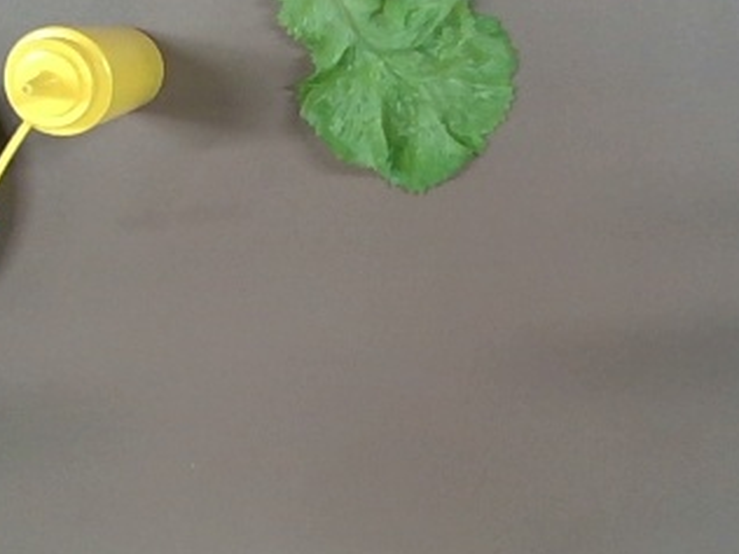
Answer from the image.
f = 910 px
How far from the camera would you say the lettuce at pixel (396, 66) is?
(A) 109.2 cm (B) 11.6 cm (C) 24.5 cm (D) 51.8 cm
D
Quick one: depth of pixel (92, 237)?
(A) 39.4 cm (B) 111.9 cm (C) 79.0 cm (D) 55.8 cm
D
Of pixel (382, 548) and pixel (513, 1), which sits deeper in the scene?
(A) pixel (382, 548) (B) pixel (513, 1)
A
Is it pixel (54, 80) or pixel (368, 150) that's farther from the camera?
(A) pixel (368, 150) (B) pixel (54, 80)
A
